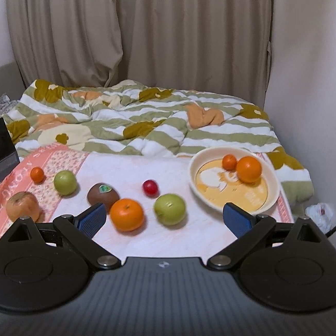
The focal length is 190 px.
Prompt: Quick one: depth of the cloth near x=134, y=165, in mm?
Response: 441mm

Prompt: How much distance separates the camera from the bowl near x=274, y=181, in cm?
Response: 37.0cm

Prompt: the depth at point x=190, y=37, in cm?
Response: 113.5cm

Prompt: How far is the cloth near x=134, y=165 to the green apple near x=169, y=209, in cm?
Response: 17.3cm

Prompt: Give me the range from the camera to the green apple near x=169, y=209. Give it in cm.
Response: 30.4cm

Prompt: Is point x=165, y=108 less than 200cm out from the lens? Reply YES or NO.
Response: YES

